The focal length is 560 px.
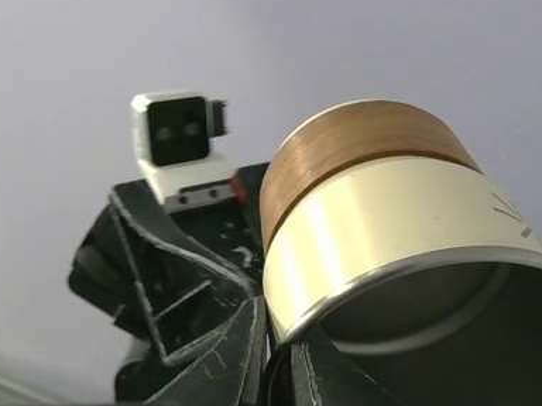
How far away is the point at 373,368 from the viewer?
0.545ft

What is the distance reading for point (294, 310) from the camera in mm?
116

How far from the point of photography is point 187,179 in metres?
0.34

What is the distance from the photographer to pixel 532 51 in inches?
25.42

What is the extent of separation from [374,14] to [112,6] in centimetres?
30.3

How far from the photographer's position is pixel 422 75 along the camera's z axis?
660 millimetres

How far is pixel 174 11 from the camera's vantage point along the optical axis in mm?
661

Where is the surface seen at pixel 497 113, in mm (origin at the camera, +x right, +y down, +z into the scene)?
(270, -106, 664)

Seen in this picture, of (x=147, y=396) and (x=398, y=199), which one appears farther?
(x=147, y=396)

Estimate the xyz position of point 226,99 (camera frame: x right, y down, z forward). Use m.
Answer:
(-0.053, -0.123, 0.679)

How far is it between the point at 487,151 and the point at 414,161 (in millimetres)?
592

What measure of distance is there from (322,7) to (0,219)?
48.6 cm

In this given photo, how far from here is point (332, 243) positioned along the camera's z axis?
119 millimetres

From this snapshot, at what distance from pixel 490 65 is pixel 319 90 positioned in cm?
20.0

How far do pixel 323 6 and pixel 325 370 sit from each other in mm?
613

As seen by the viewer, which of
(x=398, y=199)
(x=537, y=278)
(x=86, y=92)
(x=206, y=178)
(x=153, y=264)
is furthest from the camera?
(x=86, y=92)

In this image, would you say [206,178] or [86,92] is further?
[86,92]

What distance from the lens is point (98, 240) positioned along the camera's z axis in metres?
0.38

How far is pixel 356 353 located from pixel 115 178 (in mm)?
588

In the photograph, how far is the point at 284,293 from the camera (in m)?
0.12

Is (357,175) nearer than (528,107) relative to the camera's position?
Yes

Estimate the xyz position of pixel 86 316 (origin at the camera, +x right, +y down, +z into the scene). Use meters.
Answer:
(-0.252, 0.156, 0.754)

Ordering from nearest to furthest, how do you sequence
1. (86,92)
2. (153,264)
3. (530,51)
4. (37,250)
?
(153,264) → (530,51) → (86,92) → (37,250)
